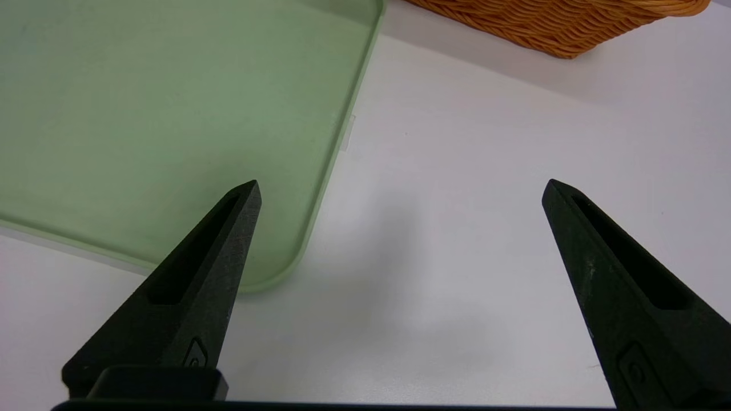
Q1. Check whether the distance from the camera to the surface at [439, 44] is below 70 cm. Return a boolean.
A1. true

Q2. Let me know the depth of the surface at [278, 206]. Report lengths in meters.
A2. about 0.23 m

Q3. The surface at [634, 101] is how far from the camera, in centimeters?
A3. about 32 cm

